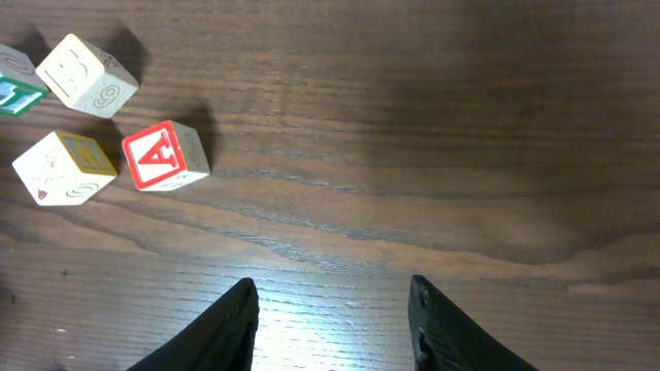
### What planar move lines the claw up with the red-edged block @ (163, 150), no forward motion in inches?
Left 3.4 inches; up 0.6 inches

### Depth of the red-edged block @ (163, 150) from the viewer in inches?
6.9 inches

